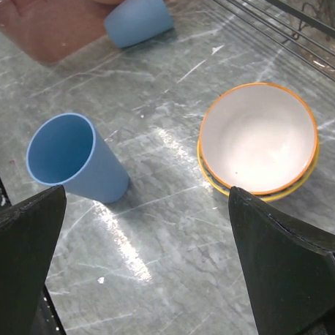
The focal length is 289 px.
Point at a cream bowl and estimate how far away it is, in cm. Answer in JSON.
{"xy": [258, 137], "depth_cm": 31.1}
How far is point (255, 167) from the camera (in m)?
0.30
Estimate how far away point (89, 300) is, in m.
0.37
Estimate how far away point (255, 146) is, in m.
0.31
